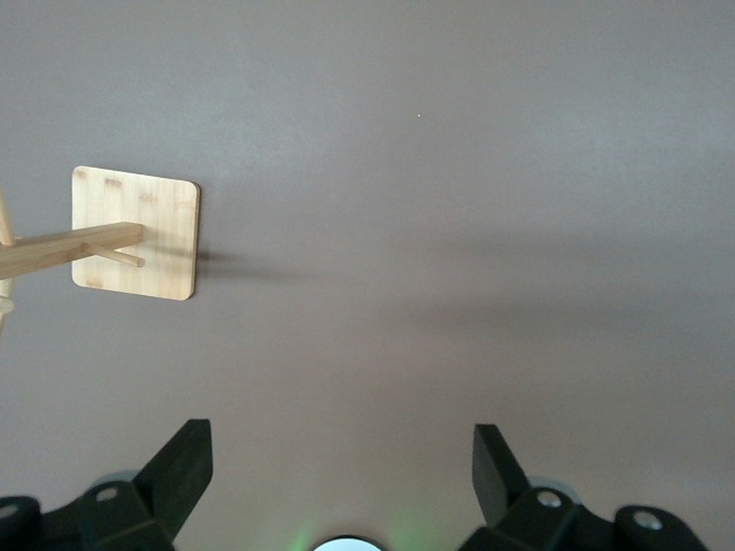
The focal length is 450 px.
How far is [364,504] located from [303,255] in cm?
39.4

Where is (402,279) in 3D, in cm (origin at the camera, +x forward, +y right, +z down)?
(60.7, 4.3, -0.1)

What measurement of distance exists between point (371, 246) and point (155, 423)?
1.347 feet

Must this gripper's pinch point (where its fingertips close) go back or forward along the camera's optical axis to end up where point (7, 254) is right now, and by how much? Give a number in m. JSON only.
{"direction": "forward", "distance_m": 0.197}

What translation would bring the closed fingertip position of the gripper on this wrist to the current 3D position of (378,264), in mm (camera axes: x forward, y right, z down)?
(438, 20, -84)

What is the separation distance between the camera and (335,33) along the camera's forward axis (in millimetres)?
543

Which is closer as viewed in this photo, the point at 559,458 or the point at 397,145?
the point at 397,145

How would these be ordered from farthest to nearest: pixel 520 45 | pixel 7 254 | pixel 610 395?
pixel 610 395 → pixel 520 45 → pixel 7 254

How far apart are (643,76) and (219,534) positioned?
884 mm

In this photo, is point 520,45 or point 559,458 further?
point 559,458

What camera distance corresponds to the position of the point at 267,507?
0.680m

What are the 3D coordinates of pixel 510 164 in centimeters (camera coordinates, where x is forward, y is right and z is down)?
(57.6, 18.1, -15.0)

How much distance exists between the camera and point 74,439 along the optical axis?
2.148 feet

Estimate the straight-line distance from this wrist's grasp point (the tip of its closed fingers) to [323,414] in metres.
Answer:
0.505

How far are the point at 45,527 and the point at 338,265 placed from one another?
50.7 centimetres

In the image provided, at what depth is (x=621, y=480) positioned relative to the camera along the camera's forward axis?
671 millimetres

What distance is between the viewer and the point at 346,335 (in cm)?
62.3

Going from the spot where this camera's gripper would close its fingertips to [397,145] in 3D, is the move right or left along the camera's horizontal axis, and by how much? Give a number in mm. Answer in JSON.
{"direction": "right", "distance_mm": 45}

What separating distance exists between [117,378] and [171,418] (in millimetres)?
96

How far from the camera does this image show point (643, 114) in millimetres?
563

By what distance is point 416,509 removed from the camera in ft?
2.233

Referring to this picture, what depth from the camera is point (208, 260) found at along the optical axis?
60.1 centimetres

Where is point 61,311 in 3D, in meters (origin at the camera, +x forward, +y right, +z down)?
(0.614, -0.431, 0.043)

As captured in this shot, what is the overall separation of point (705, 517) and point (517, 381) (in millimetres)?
380

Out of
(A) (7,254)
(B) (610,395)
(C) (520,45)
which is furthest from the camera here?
(B) (610,395)

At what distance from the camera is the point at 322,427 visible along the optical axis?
65.2cm

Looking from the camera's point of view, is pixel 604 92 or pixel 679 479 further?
pixel 679 479
